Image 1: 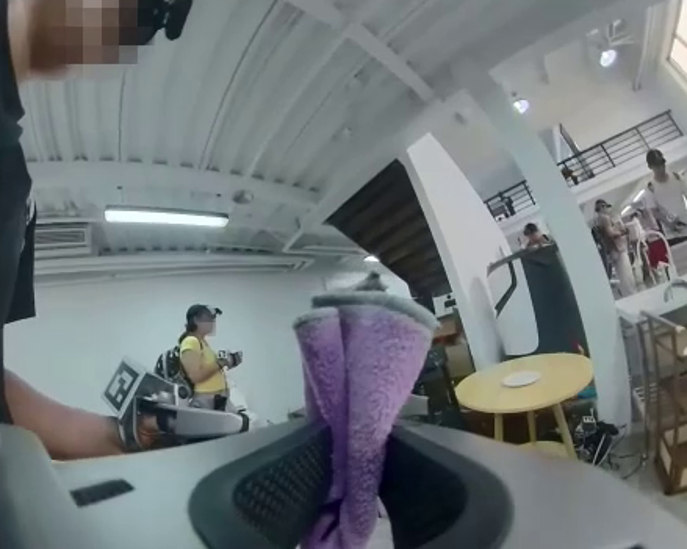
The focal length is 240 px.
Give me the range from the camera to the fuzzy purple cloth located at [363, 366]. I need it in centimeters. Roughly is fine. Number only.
9
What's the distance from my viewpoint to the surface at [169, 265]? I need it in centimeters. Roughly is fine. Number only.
277
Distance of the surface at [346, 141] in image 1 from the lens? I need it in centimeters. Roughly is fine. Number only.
218
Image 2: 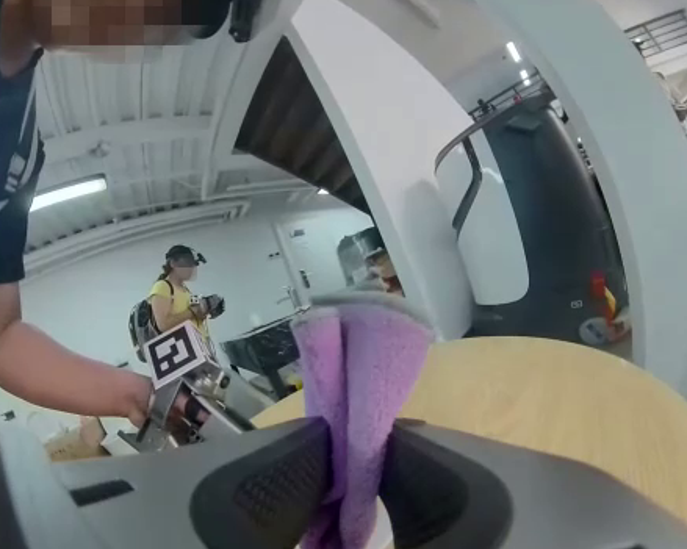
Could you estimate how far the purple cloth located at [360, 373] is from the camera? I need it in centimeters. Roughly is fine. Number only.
9
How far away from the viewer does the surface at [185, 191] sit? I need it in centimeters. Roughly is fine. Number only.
279
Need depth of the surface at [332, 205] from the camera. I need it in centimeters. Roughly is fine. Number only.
460
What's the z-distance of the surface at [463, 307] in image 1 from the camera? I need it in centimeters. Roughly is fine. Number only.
172
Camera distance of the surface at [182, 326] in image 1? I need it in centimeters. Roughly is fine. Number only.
278
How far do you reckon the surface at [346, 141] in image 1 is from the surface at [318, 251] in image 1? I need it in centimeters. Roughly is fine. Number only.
192
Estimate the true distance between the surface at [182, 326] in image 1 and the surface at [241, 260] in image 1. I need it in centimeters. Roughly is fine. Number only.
123
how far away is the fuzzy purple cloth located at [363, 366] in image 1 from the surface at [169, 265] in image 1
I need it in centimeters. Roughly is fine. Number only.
354
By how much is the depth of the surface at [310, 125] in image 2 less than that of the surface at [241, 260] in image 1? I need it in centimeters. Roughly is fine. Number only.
121
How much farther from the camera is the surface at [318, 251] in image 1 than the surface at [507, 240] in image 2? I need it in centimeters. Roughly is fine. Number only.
295
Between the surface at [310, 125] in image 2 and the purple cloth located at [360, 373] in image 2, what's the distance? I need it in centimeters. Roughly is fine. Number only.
255
